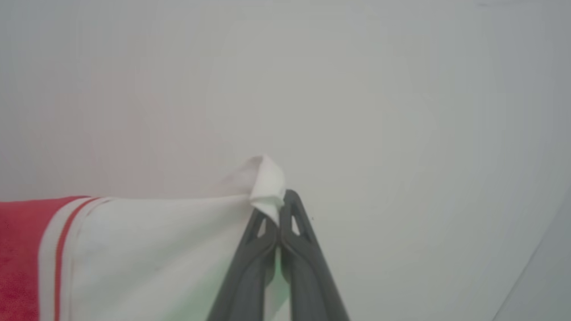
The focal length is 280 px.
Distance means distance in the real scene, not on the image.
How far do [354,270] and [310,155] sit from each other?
7.14 inches

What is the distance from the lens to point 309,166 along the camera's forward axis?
1.338ft

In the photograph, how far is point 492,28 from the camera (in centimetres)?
33.1

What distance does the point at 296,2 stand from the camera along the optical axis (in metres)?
0.35

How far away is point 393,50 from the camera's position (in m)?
0.34

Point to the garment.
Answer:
(148, 266)

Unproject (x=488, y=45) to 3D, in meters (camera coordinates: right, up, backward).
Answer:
(0.240, 0.137, -0.334)

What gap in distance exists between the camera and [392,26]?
341 mm

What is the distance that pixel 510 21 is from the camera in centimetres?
32.7

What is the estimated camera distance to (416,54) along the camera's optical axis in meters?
0.34

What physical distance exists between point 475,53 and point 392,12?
0.359 feet

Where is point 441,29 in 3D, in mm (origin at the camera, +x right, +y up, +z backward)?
(186, 157, -337)

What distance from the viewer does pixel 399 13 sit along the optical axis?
1.113ft
